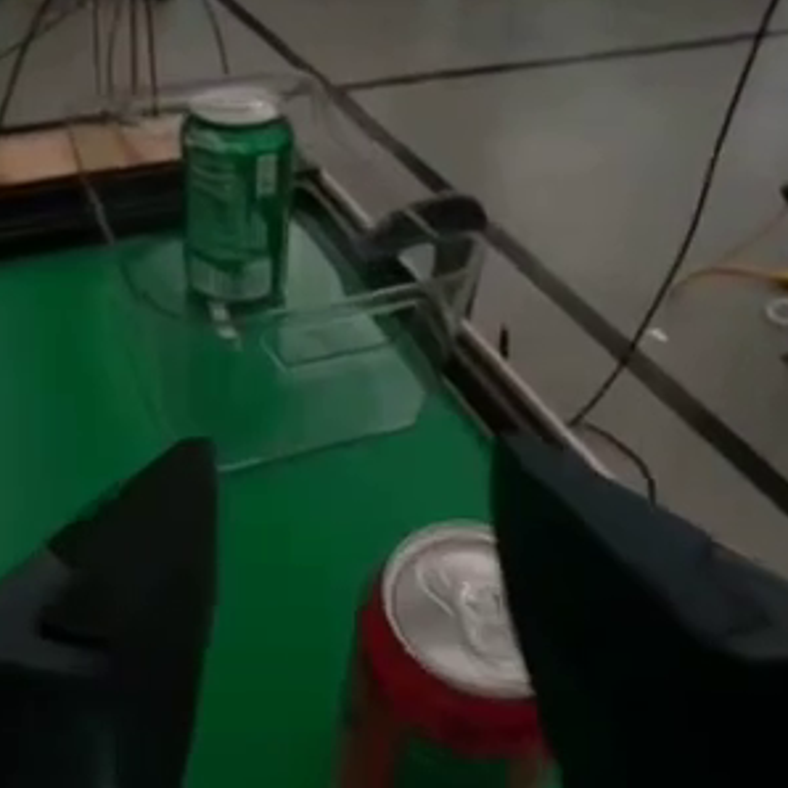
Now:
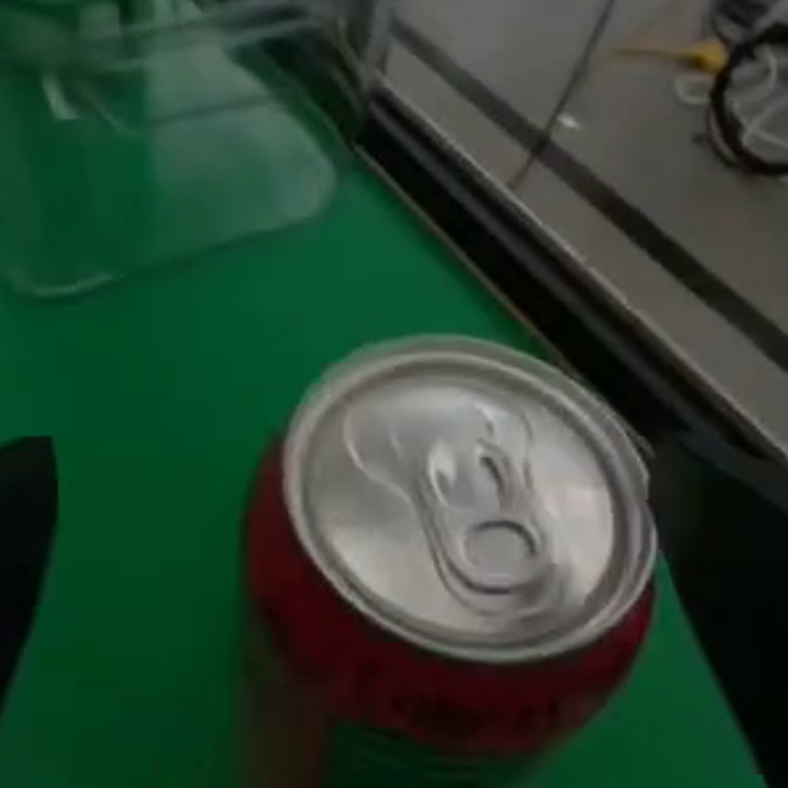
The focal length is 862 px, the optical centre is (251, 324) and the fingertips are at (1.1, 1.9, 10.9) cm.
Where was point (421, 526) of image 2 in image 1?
[455, 623]
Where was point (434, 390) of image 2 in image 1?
[467, 553]
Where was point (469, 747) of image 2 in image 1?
[474, 751]
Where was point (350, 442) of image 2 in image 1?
[419, 577]
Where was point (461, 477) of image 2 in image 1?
[479, 601]
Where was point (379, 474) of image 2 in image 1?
[434, 595]
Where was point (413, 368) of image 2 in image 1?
[457, 540]
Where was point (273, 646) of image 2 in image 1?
[370, 697]
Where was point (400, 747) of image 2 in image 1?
[437, 752]
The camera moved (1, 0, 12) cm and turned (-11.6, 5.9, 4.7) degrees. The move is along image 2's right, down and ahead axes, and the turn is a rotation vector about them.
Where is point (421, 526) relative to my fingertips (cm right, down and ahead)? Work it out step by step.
Same point in image 1: (455, 623)
Lens distortion: small
With the camera's turn undone = (455, 623) rotated by (11.6, -5.9, -4.7) degrees = (371, 421)
Parallax in y = 421 - 526 = -105 px
Pixels from centre = 421 - 324 = 97 px
Depth = (focal length · move down - pixels from centre · move ahead) / parallax = (862 · 0 - 97 · 12) / (-105) = (0 - 1164) / (-105) = -1164 / (-105) = 11.1 cm
Right of the camera = (x - centre x) · depth / focal length = (421 - 251) · 11.1 / 862 = 2.2 cm
Down from the camera = (y - centre y) · depth / focal length = (526 - 324) · 11.1 / 862 = 2.6 cm
Offset = (right, down, depth) - fingertips = (2.2, 2.6, 11.1) - (1.1, 1.9, 10.9) = (1.1, 0.7, 0.2) cm
Between the fingers? yes
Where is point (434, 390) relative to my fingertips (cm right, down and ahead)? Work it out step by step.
Same point in image 1: (467, 553)
Lens distortion: small
With the camera's turn undone = (467, 553) rotated by (11.6, -5.9, -4.7) degrees = (380, 357)
Parallax in x = 380 - 434 = -54 px
Pixels from centre = 380 - 251 = 129 px
Depth = (focal length · move right - pixels from centre · move ahead) / parallax = (862 · 1 - 129 · 12) / (-54) = (862 - 1548) / (-54) = -686 / (-54) = 12.7 cm
Right of the camera = (x - centre x) · depth / focal length = (434 - 251) · 12.7 / 862 = 2.7 cm
Down from the camera = (y - centre y) · depth / focal length = (390 - 324) · 12.7 / 862 = 1.0 cm
Offset = (right, down, depth) - fingertips = (2.7, 1.0, 12.7) - (1.1, 1.9, 10.9) = (1.6, -0.9, 1.8) cm
Between the fingers? no
